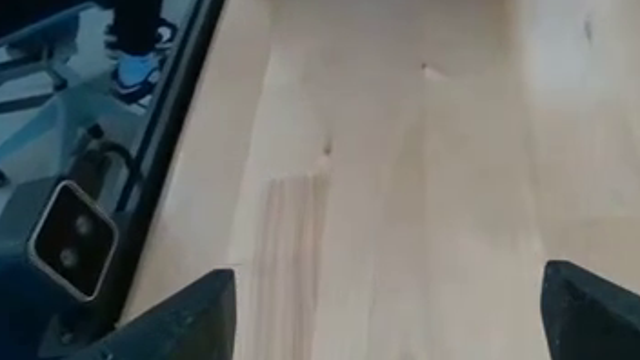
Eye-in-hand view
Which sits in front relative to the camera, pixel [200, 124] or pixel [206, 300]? pixel [206, 300]
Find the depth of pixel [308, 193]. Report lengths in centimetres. 28.5 cm
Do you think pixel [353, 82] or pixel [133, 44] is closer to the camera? pixel [353, 82]
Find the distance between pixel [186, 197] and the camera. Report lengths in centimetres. 30.7 cm
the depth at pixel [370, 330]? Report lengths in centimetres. 22.7 cm
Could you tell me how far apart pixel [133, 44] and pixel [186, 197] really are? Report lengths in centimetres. 95.1 cm
